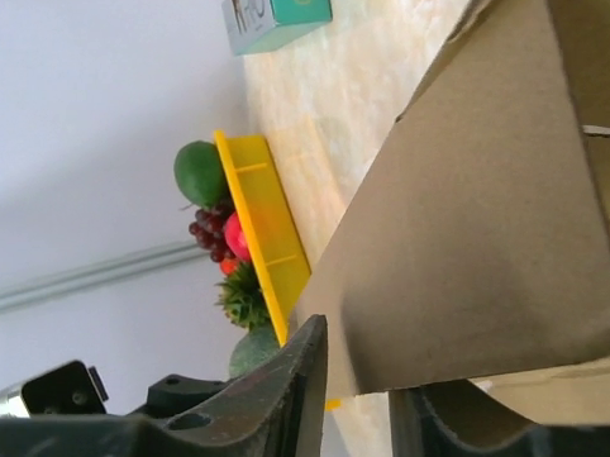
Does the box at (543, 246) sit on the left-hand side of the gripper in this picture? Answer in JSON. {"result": false}
